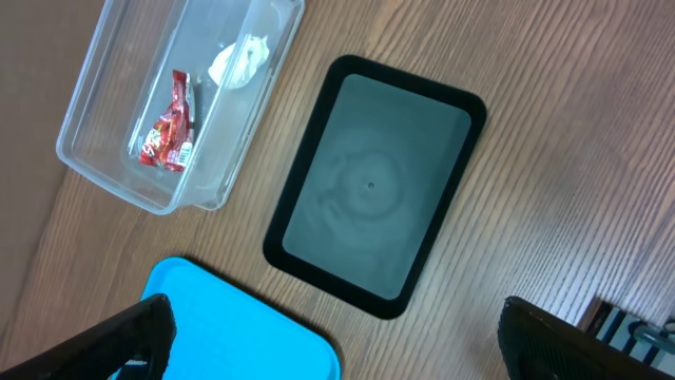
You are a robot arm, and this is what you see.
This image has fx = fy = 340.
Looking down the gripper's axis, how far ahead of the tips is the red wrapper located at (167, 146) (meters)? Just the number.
0.365
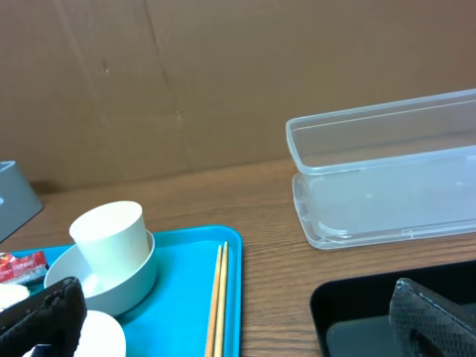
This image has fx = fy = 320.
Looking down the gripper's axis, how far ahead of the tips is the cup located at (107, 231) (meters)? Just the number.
0.214
